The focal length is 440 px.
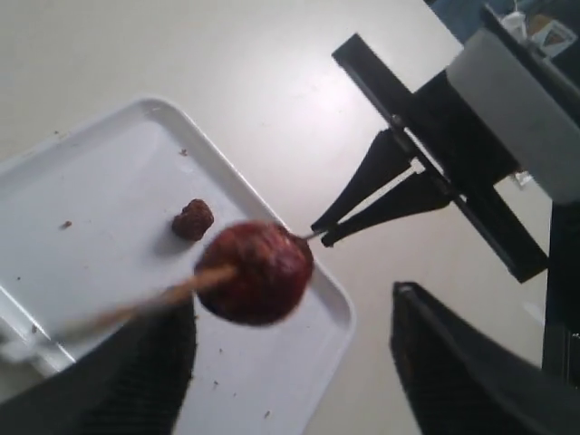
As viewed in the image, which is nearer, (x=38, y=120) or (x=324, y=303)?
(x=38, y=120)

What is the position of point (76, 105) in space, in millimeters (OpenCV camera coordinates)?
(-154, -67, 328)

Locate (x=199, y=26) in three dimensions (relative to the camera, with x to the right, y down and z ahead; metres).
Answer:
(-0.085, -0.165, 0.434)

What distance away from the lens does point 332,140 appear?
1.569 feet

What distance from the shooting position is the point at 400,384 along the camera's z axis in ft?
1.296

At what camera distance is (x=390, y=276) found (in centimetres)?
44.3

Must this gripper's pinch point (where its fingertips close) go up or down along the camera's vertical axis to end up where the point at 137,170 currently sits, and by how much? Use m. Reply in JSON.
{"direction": "up", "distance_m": 0.052}

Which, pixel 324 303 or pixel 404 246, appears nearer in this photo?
pixel 324 303

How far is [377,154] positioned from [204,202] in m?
0.171

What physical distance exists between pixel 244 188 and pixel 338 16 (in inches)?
12.87

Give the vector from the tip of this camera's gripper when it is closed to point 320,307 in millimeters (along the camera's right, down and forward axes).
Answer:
(25, 61, 257)

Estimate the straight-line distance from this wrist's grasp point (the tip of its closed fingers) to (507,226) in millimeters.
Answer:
142

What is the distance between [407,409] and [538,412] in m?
0.367

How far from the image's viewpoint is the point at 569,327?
0.570 metres

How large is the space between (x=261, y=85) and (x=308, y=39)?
0.120 meters

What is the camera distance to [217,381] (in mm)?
303

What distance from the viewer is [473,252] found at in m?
0.545

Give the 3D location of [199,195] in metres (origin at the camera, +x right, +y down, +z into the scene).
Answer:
(-0.070, -0.002, 0.354)

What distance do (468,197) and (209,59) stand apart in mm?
293

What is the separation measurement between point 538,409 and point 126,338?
71 mm

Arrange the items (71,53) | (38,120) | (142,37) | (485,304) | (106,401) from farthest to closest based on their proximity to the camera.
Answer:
(485,304) → (142,37) → (71,53) → (38,120) → (106,401)

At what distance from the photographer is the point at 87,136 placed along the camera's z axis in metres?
0.319

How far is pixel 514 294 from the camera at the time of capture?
22.01 inches

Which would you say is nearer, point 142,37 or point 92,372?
point 92,372

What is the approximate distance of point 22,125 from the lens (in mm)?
300

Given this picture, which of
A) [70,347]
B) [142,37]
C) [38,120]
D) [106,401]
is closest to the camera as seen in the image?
[106,401]

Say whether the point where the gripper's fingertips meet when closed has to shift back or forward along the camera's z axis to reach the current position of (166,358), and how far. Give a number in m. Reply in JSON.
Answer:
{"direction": "back", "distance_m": 0.023}
